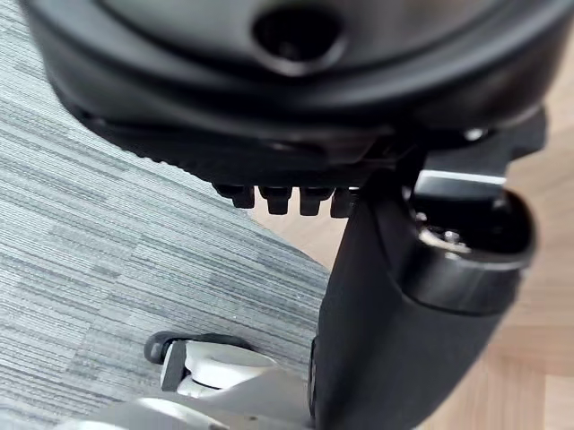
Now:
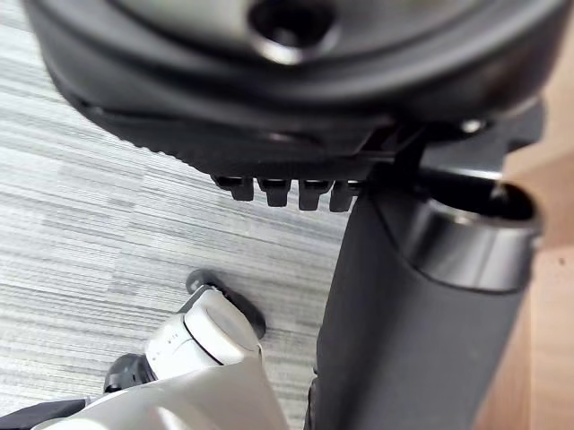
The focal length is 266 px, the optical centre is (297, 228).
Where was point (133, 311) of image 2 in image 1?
[88, 398]
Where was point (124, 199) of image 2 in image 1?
[109, 267]
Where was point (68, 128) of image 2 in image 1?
[69, 186]
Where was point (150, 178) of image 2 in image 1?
[142, 248]
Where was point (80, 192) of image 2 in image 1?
[64, 254]
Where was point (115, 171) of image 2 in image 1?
[107, 237]
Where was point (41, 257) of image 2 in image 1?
[5, 322]
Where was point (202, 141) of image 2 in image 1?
on the gripper
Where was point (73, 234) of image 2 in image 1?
[45, 300]
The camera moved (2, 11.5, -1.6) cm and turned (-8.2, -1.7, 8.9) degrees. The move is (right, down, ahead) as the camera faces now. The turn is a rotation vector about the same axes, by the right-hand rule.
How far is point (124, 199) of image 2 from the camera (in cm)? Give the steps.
Same point in image 1: (109, 267)
Lens distortion: small
Without the rotation = (109, 267) rotated by (8.2, 1.7, -8.9) degrees = (129, 255)
Shift in y = 255 − 199 = 56 px
Pixels from centre = 255 − 228 = 27 px
Depth = (focal length × move down − pixels from centre × move ahead) ÷ shift = (266 × 11.5 − 27 × (-1.6)) ÷ 56 = (3059 − (-43.2)) ÷ 56 = 3102.2 ÷ 56 = 55.4 cm
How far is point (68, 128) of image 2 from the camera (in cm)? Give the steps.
Same point in image 1: (69, 186)
Lens distortion: small
Without the rotation = (69, 186) rotated by (8.2, 1.7, -8.9) degrees = (71, 183)
Shift in y = 183 − 128 = 55 px
Pixels from centre = 183 − 228 = -45 px
Depth = (focal length × move down − pixels from centre × move ahead) ÷ shift = (266 × 11.5 − (-45) × (-1.6)) ÷ 55 = (3059 − 72) ÷ 55 = 2987 ÷ 55 = 54.3 cm
